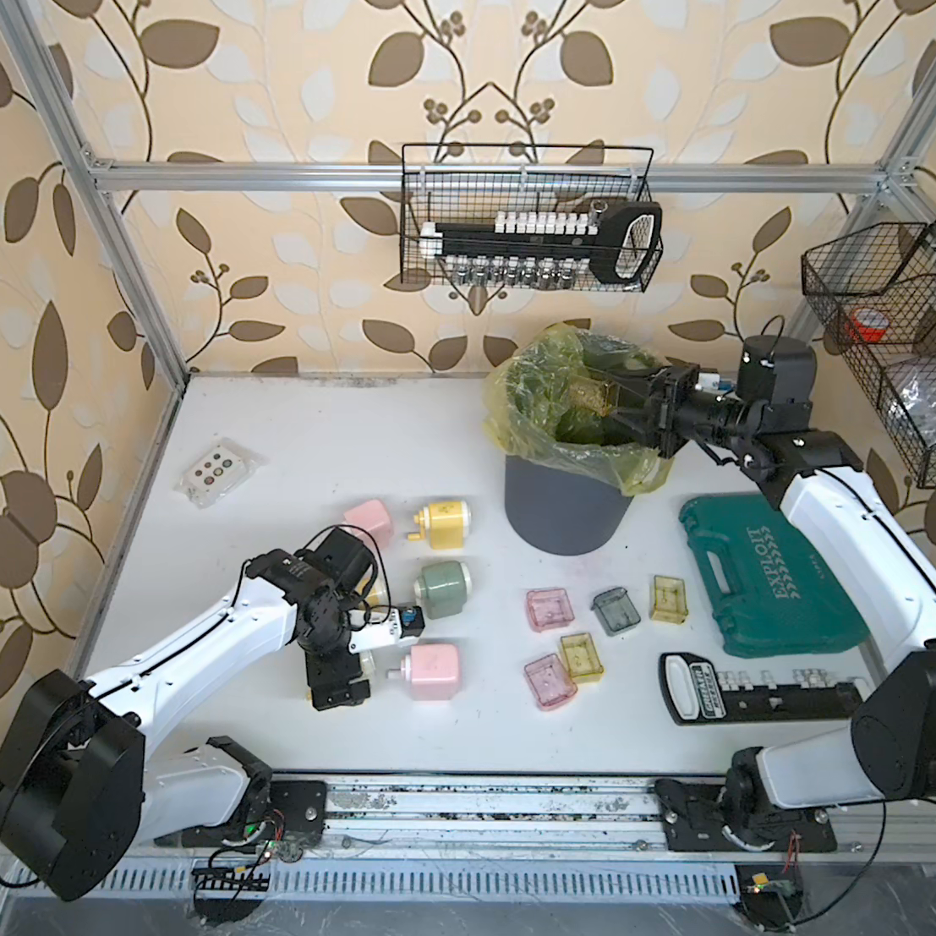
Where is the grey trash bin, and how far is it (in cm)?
(553, 512), 100.9 cm
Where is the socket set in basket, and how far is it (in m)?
(621, 243), 0.850 m
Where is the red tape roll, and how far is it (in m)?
(867, 325), 0.819 m
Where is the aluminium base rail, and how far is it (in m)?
(413, 817), 0.767 m
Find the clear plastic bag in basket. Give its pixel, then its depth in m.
(935, 405), 0.712 m
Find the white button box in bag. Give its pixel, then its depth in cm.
(221, 466), 105.1 cm
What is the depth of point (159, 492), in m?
1.076
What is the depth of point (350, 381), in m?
1.220
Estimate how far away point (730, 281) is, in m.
1.094
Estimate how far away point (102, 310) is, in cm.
103.3
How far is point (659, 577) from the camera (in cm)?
92.9
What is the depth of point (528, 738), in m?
0.821
